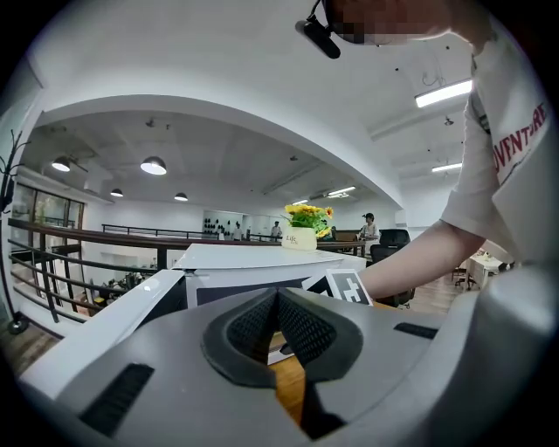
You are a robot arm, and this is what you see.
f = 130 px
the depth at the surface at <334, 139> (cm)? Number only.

164.9

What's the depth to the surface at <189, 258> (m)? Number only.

0.201

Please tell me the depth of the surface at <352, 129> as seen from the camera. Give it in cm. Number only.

199.0

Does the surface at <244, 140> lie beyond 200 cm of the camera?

Yep.

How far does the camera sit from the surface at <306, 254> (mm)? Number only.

349

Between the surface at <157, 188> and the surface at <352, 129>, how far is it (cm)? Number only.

603.4

